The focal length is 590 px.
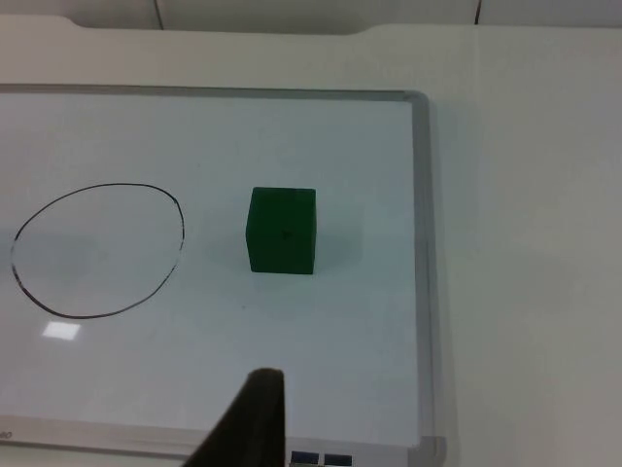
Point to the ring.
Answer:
(98,249)

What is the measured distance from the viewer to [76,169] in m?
0.557

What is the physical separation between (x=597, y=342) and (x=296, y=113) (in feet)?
1.124

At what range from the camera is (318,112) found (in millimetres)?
593

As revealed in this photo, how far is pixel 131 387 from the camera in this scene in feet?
1.346

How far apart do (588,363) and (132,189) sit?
0.395 m

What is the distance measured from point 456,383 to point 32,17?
68.6cm

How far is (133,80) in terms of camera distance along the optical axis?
65.2 cm

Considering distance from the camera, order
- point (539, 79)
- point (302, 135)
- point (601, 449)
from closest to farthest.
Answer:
1. point (601, 449)
2. point (302, 135)
3. point (539, 79)

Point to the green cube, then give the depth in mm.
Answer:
[283,231], 424 mm

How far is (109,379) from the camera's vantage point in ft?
1.362

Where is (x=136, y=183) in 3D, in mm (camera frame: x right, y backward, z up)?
(-157, -540, 61)

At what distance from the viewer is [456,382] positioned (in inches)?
15.89

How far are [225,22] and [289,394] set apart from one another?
523 mm

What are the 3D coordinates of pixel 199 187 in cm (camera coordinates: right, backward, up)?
(-9.9, -53.3, 5.7)

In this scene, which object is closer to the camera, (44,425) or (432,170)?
(44,425)

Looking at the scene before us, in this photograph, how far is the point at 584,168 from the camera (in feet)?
1.733

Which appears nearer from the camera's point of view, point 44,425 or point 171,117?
point 44,425

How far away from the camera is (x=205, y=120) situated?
59.5 cm
